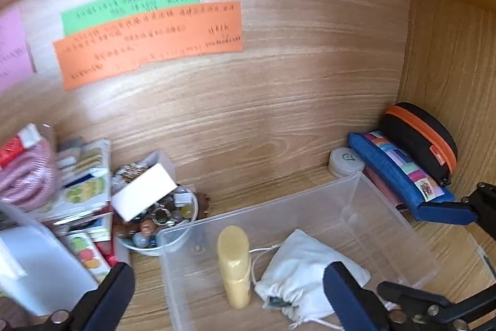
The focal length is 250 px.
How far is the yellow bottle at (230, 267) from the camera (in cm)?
19.5
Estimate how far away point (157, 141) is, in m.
0.294
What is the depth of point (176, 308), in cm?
18.6
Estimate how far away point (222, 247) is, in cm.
18.8
